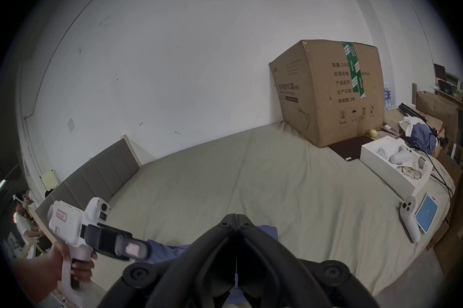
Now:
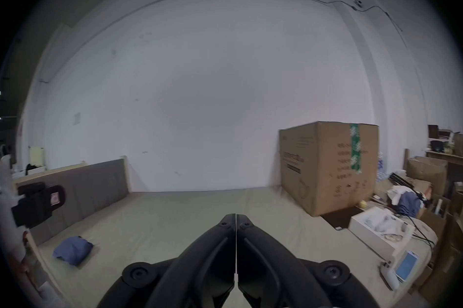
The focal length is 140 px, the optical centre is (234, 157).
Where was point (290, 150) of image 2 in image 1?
[283, 80]
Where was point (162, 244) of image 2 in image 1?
[168, 203]
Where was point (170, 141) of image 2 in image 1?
[161, 104]
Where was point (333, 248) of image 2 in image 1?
[343, 181]
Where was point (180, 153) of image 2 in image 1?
[173, 112]
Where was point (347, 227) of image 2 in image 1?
[358, 157]
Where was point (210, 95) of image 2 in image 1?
[187, 47]
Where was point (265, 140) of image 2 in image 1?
[257, 77]
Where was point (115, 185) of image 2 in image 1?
[123, 165]
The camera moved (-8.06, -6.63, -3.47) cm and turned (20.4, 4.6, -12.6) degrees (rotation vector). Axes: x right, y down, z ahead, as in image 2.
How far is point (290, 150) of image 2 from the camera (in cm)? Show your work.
Same point in image 1: (283, 80)
Lens distortion: too large to triangulate
Depth by eye ≈ 95.4 cm
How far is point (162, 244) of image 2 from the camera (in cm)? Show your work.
Same point in image 1: (168, 203)
Lens distortion: too large to triangulate
Depth by eye ≈ 46.7 cm
